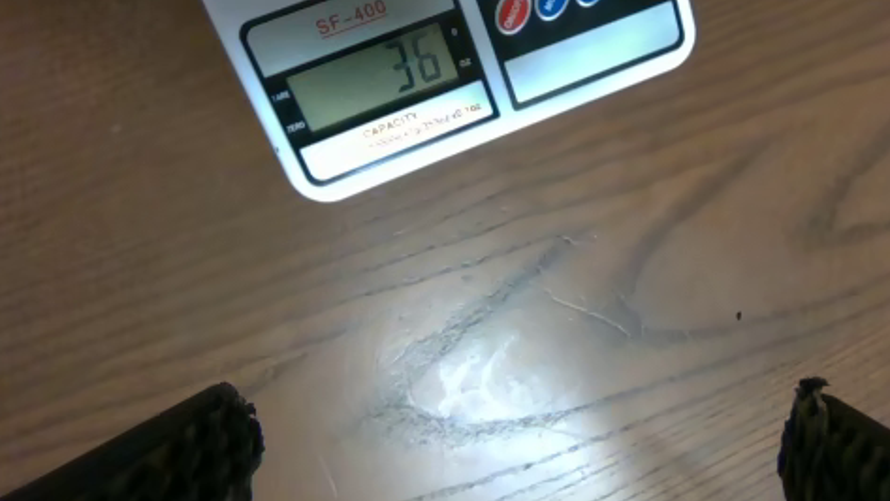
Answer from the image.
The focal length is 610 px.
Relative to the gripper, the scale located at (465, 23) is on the left.
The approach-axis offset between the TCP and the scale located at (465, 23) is 136 mm.
